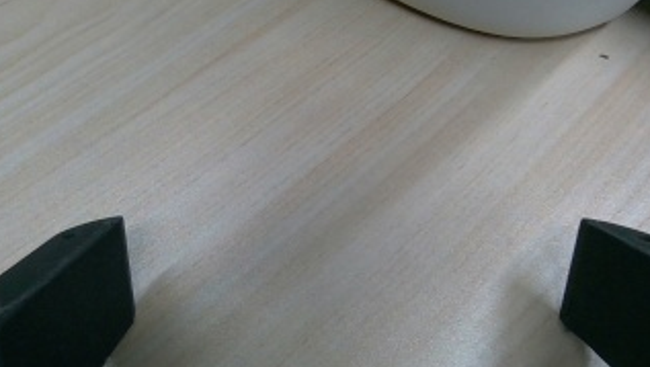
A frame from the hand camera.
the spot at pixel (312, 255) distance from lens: 104 mm
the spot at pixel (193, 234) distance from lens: 105 mm
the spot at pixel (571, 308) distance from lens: 90 mm
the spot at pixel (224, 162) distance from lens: 115 mm
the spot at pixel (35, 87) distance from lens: 125 mm
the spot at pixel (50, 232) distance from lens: 103 mm
